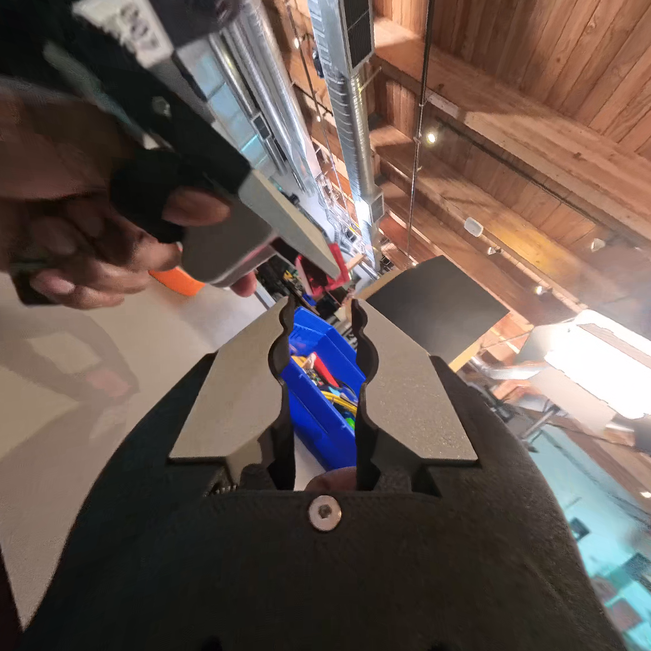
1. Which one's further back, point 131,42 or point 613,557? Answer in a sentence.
Point 613,557 is more distant.
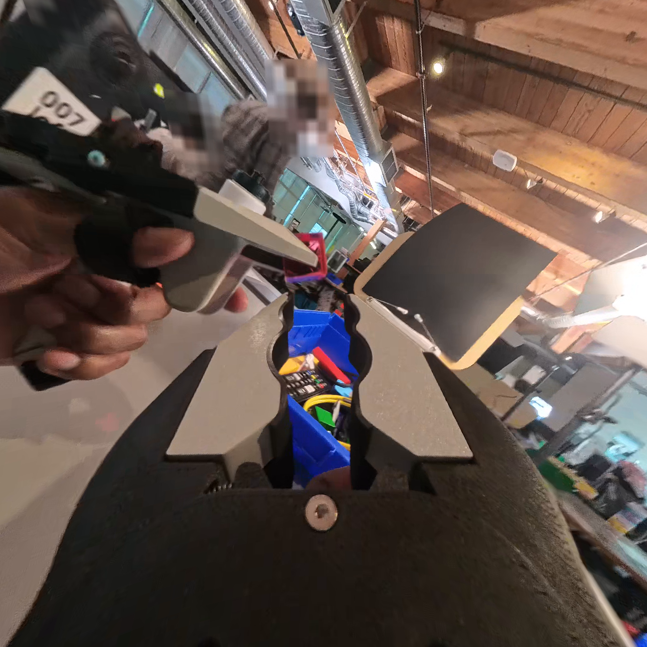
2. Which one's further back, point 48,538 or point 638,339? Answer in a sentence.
Point 638,339 is more distant.
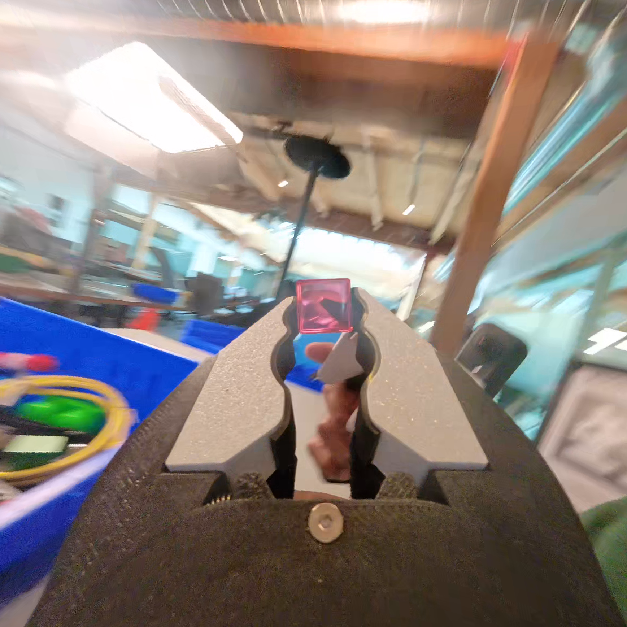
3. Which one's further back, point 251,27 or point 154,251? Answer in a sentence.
Point 154,251 is more distant.
